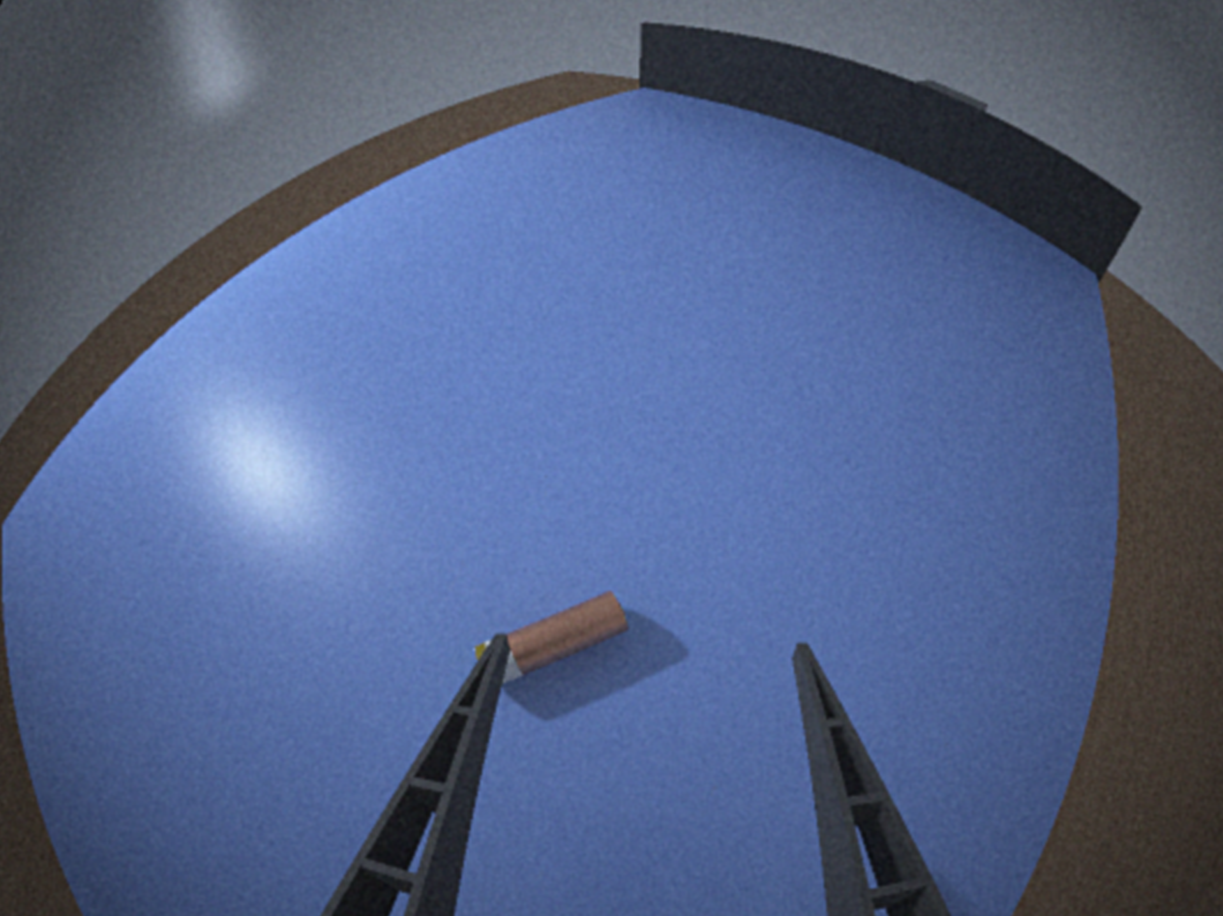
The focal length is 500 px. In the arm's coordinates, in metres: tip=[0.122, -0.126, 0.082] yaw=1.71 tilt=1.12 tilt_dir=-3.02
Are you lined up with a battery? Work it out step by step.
Battery: pixel (561, 635)
Where the gripper would land, going straight down: (644, 699)
Error right in the picture ~ -0.038 m
Error up in the picture ~ 0.025 m
Picture right, in the arm's axes = (cos(yaw), sin(yaw)) = (cos(1.71), sin(1.71)) = (-0.139, 0.990)
Picture up, in the arm's axes = (-sin(yaw), cos(yaw)) = (-0.990, -0.139)
Move = error right * picture right + error up * picture up = -0.038 * (-0.139, 0.990) + 0.025 * (-0.990, -0.139) = (-0.019, -0.041) m
New position = tip + move = (0.122, -0.126) + (-0.019, -0.041) = (0.103, -0.167) m
Length of the move = sqrt((-0.019)**2 + (-0.041)**2) = 0.045 m
Lined up (within 0.02 m)? 0.045 >= 0.02, so no
